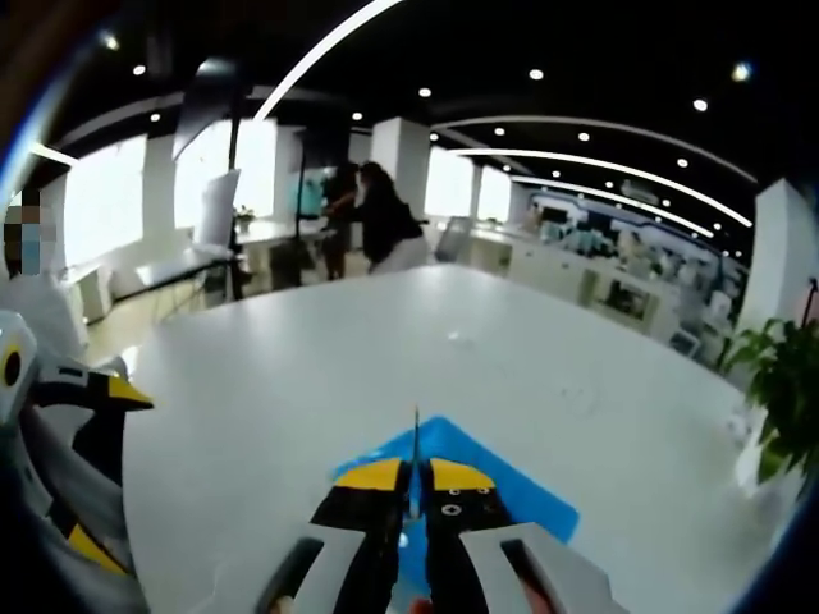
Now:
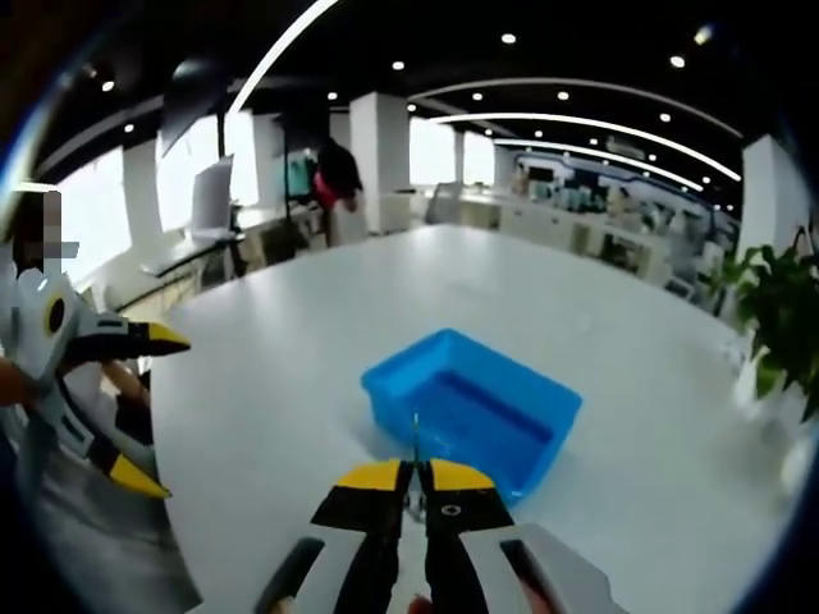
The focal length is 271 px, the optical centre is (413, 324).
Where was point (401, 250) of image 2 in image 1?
[405, 288]
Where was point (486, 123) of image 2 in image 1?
[506, 159]
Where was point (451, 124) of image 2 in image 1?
[470, 157]
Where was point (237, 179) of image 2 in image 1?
[250, 191]
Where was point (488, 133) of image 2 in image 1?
[506, 169]
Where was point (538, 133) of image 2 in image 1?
[555, 173]
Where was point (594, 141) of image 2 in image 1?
[610, 184]
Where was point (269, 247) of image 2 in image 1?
[275, 263]
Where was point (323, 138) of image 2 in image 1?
[340, 159]
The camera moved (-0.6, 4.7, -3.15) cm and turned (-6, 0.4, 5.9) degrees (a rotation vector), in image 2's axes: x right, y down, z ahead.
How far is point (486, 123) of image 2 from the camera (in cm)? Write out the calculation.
Match in image 1: (506, 159)
Lens distortion: too large to triangulate
Depth ≈ 388.1 cm
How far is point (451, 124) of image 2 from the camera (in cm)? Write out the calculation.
Match in image 1: (470, 157)
Lens distortion: too large to triangulate
Depth ≈ 407.5 cm
